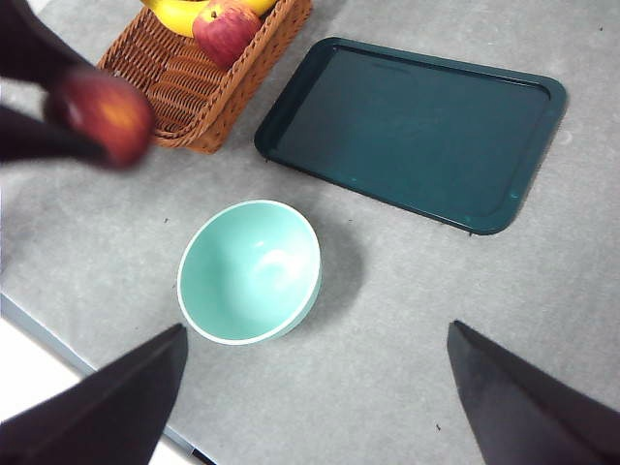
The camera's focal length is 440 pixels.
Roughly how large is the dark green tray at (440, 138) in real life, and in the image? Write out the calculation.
Actual span ≈ 26.8 cm
Edge pixels: (291, 78), (537, 164)
Span in pixels = √((537 − 291)² + (164 − 78)²) = 261 px
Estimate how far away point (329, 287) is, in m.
0.377
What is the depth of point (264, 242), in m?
0.391
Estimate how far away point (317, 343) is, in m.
0.358
